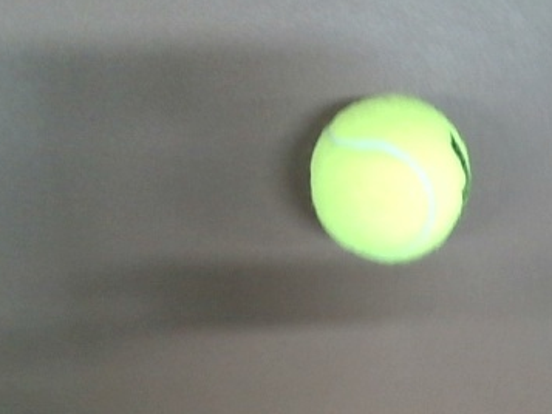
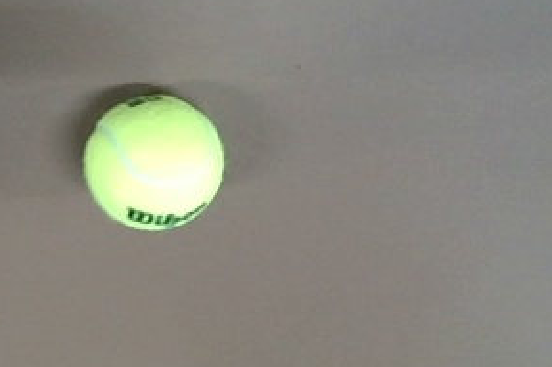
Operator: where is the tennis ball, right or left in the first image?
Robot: right
